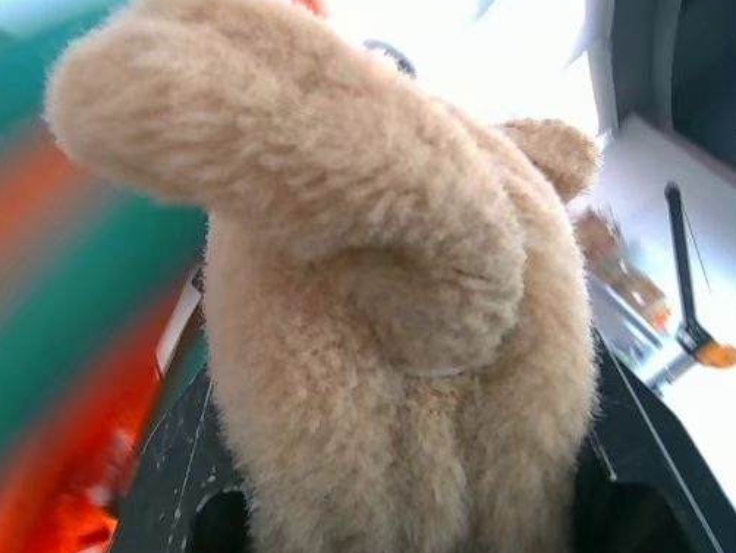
how far away is the spot at pixel (217, 122) from the spot at pixel (450, 478)
[cm] No need to be exact. Format: JSON
Answer:
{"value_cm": 4}
Distance, the spot at pixel (546, 345) to the spot at pixel (293, 492)? [cm] No need to be exact. Format: JSON
Answer:
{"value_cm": 3}
What's the as-the-crow-flies distance from the spot at pixel (276, 330) to the spot at pixel (367, 363)? [cm] No need to be exact. Format: JSON
Answer:
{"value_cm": 1}
Along the viewing direction, how far away is the spot at pixel (217, 122)? [cm] No need to be exact. Format: JSON
Answer:
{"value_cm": 5}
How far is the spot at pixel (546, 345) from me, looking through this camera? [cm] No need to be exact. Format: JSON
Answer:
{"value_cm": 6}
distance from camera to the spot at pixel (293, 492)? [cm] No need to be exact. Format: JSON
Answer:
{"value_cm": 6}
What's the range from the camera to the spot at pixel (450, 478)? [cm] No need to be exact. Format: JSON
Answer:
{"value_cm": 6}
The spot at pixel (276, 330) is how far from the camera? [cm] No need to be exact. Format: JSON
Answer:
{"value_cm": 6}
